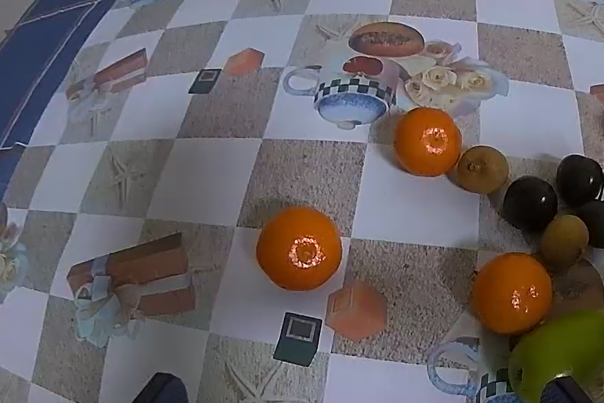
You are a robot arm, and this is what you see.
Input: Physically speaking, which is wider, the orange at (300, 241) or the dark fruit at (531, 198)?
Output: the orange
Input: quick one: does the orange at (300, 241) move right or left to get to the dark fruit at (531, 198)?
Output: right
